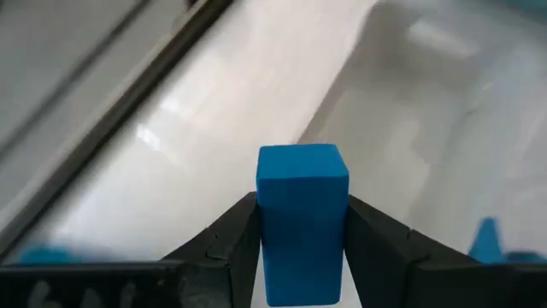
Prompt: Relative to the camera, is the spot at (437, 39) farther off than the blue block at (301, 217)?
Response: Yes.

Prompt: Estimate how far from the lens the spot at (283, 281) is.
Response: 0.106 m.

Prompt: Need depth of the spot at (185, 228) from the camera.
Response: 0.288 m.

